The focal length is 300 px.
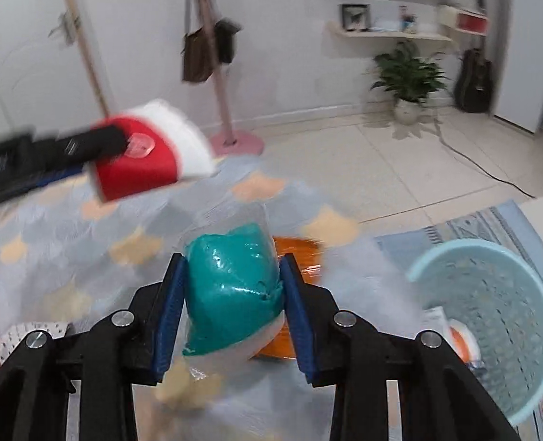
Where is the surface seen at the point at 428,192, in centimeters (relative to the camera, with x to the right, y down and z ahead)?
(79.9, -12.3, 134.8)

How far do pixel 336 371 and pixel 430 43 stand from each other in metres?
2.237

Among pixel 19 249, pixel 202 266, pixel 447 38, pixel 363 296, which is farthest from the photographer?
pixel 447 38

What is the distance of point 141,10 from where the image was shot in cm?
114.6

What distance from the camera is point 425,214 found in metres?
1.255

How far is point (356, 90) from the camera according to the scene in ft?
5.757

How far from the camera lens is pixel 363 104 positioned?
71.84 inches

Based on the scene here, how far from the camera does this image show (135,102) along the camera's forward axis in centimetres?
153.1

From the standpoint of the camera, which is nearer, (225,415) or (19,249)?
(225,415)

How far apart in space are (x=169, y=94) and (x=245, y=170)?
4.893 ft

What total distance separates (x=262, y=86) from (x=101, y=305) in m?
1.657

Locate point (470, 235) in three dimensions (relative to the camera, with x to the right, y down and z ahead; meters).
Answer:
(0.538, 0.054, 0.665)

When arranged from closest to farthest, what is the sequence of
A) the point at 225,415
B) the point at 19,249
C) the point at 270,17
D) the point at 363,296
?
the point at 225,415
the point at 363,296
the point at 19,249
the point at 270,17

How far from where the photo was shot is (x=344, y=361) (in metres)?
0.069

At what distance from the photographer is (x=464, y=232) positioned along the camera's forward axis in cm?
67.4

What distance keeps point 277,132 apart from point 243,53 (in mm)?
528

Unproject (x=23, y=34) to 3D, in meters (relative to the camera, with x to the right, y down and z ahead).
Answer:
(-1.388, -1.036, 0.969)

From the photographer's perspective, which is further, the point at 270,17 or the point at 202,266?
the point at 270,17

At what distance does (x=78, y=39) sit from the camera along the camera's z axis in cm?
112.4

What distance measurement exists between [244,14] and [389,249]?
1.382 meters

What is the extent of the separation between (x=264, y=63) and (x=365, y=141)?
748 mm

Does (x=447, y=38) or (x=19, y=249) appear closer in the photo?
(x=19, y=249)

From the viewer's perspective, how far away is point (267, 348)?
200 mm
